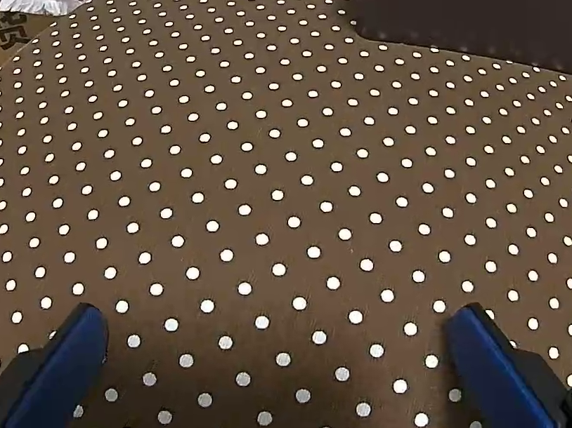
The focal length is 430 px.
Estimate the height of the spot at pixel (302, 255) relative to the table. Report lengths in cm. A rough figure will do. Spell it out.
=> Zero centimetres.
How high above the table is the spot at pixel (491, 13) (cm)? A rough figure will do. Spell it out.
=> Two centimetres.
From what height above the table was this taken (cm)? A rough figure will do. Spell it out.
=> Twelve centimetres.
